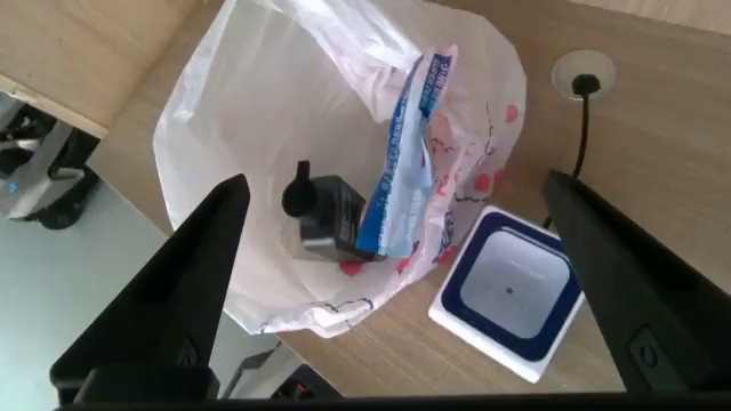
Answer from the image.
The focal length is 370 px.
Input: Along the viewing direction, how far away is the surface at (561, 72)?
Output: It's roughly 39.8 centimetres from the lens.
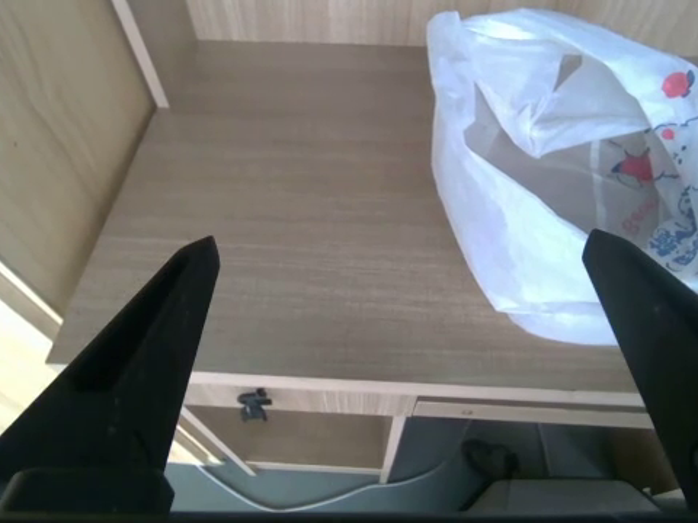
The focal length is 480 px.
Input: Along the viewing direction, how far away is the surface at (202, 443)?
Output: It's roughly 89.3 centimetres from the lens.
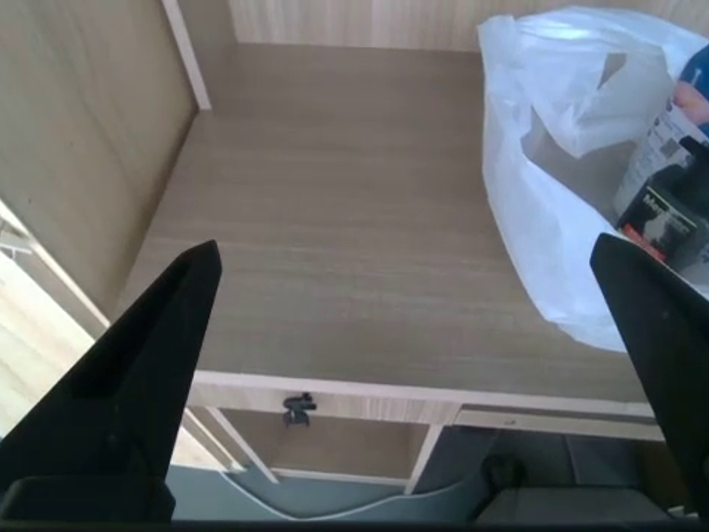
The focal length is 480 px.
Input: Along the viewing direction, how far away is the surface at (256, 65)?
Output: It's roughly 64.3 centimetres from the lens.
